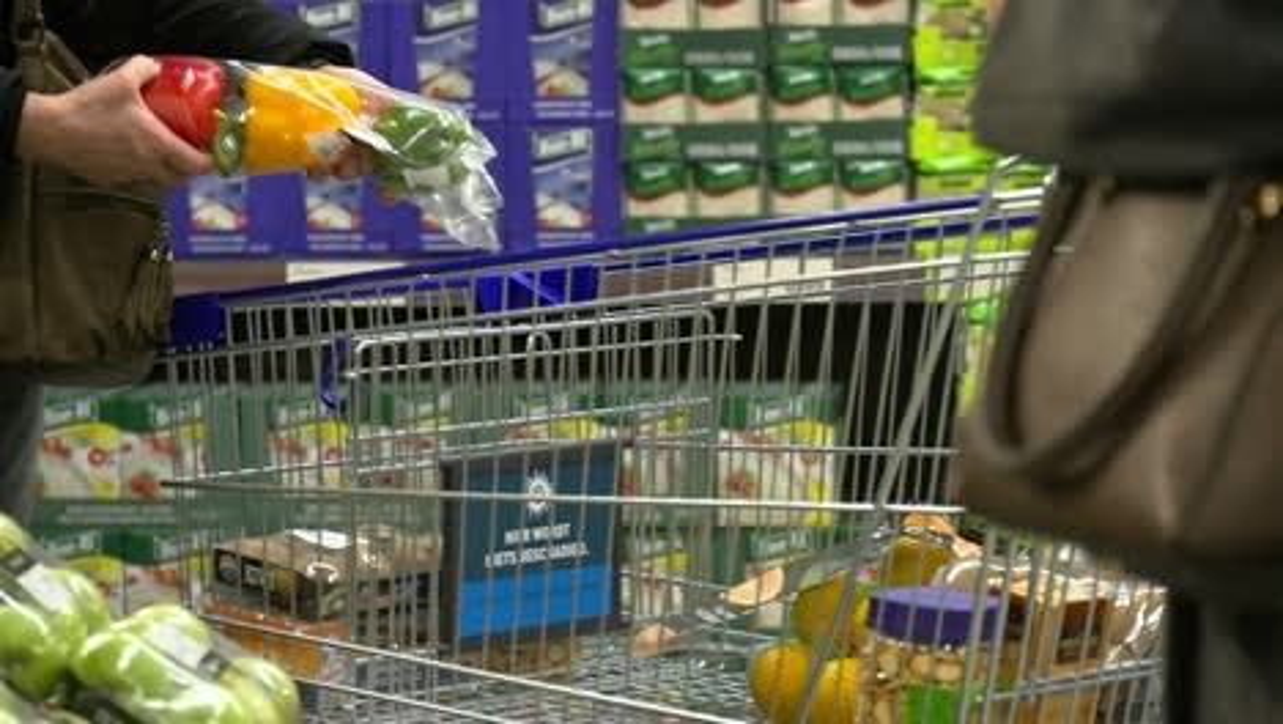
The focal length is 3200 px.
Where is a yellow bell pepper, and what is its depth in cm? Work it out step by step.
Location: (291, 116)
Endpoints: (242, 152), (346, 83)
Size in the image = sqrt((346 - 242)^2 + (152 - 83)^2) = 125 px
Real size: about 9.3 cm
Depth = focal length * real size / size in the image = 3200 * 9.3 / 125 = 238.1 cm
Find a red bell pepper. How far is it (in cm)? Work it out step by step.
Location: (187, 97)
Endpoints: (174, 56), (204, 149)
Size in the image = sqrt((204 - 174)^2 + (149 - 56)^2) = 98 px
Real size: about 7.2 cm
Depth = focal length * real size / size in the image = 3200 * 7.2 / 98 = 235.1 cm
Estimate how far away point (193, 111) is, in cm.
235.5
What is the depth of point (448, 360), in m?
2.453
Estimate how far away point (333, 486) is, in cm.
245.2
